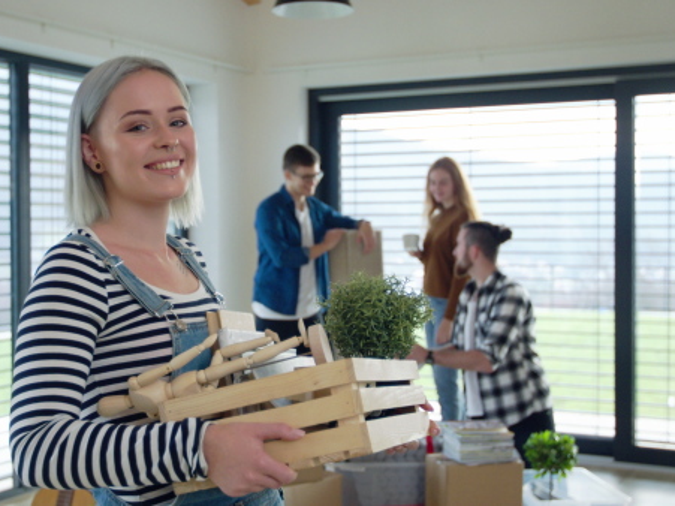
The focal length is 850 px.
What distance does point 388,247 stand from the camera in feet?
17.6

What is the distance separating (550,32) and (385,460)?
296 centimetres

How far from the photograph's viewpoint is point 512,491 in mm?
2640

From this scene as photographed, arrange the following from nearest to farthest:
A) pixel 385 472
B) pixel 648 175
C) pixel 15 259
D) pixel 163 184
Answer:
pixel 163 184 → pixel 385 472 → pixel 15 259 → pixel 648 175

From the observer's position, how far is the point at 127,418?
3.27ft

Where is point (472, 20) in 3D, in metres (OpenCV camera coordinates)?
(0.77, -1.33, 4.90)

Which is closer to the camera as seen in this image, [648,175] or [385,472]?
[385,472]

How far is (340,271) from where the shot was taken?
15.2ft

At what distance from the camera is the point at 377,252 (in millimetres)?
4501

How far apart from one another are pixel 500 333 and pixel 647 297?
1697 mm

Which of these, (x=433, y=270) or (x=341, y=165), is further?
(x=341, y=165)

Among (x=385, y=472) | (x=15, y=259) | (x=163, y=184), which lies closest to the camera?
(x=163, y=184)

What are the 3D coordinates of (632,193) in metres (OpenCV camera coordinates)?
(1.60, -0.32, 4.73)

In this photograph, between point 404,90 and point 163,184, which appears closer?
point 163,184

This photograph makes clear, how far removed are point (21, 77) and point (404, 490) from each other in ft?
8.62

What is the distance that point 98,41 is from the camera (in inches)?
164

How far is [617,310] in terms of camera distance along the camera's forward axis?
4771 millimetres

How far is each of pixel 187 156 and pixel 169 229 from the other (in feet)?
12.8

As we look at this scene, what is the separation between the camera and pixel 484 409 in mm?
3448

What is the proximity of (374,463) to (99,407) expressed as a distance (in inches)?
71.0

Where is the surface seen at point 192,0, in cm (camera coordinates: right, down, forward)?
(-84, -146, 489)

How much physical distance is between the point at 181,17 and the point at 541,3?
6.56 ft

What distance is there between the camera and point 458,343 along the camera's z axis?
148 inches
